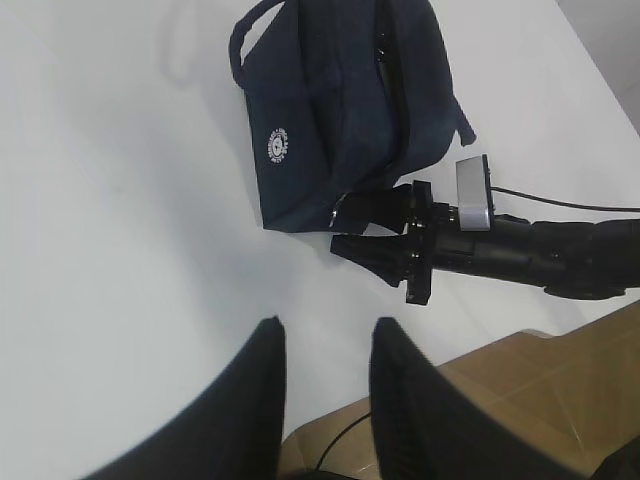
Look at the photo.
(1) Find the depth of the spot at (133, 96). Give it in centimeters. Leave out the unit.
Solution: 52
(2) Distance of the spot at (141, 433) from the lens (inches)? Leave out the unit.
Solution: 16
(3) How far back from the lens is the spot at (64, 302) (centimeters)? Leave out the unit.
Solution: 43
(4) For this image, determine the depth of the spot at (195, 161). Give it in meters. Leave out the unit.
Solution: 0.52
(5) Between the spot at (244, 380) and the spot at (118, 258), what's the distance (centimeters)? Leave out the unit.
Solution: 41
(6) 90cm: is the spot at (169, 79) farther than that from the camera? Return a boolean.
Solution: false
